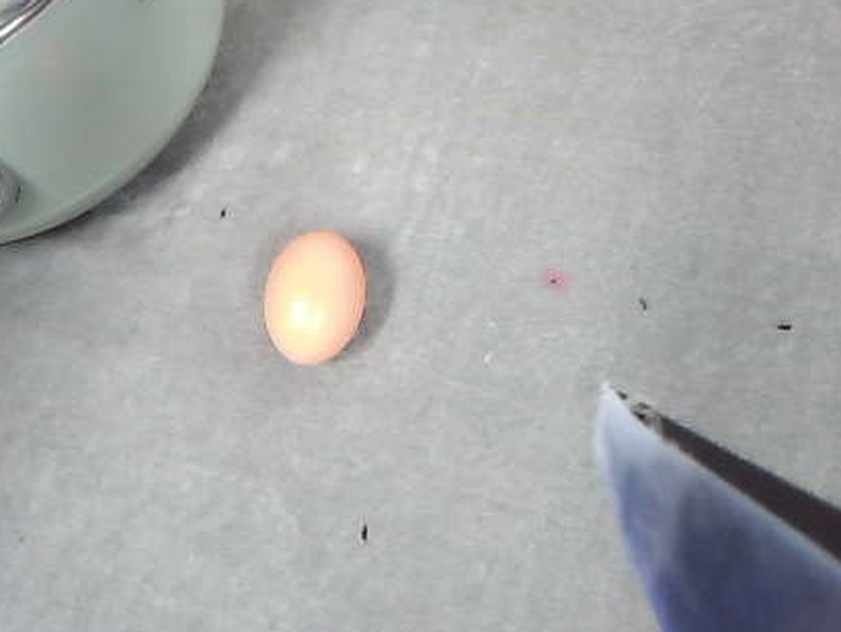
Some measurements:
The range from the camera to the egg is 38 cm.
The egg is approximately 4 cm in width.
